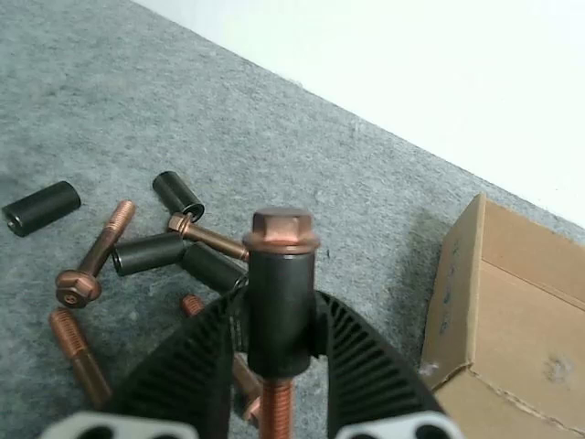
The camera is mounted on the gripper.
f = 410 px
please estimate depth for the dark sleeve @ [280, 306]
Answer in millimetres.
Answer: Around 106 millimetres
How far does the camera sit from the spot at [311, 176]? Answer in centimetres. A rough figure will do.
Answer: Around 34 centimetres
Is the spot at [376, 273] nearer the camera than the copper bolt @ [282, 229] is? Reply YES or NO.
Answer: NO
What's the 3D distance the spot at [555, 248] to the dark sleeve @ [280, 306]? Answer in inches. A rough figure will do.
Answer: Around 10 inches
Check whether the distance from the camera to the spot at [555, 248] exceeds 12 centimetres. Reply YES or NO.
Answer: YES
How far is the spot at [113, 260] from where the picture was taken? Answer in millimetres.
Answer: Around 220 millimetres
